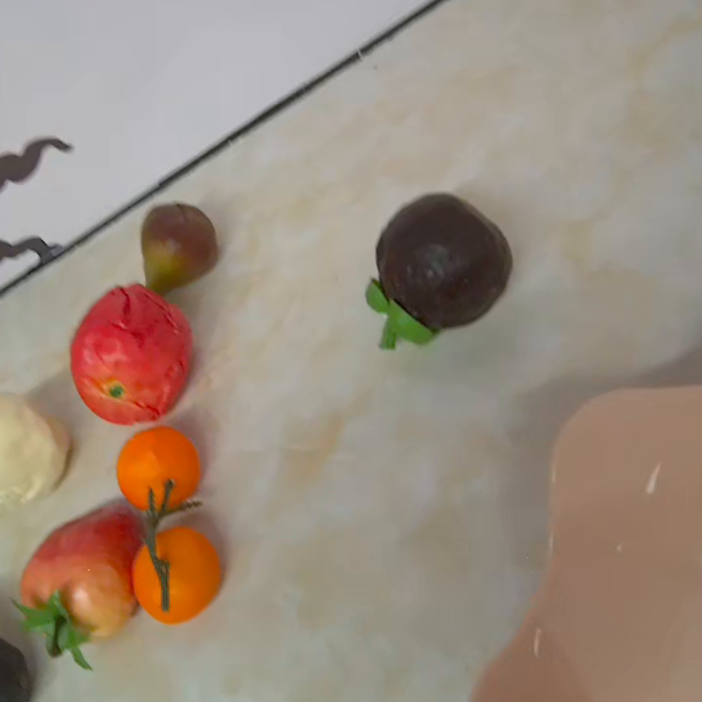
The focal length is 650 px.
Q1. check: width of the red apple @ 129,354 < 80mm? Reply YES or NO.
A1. YES

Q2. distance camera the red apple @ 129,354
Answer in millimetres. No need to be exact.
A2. 353

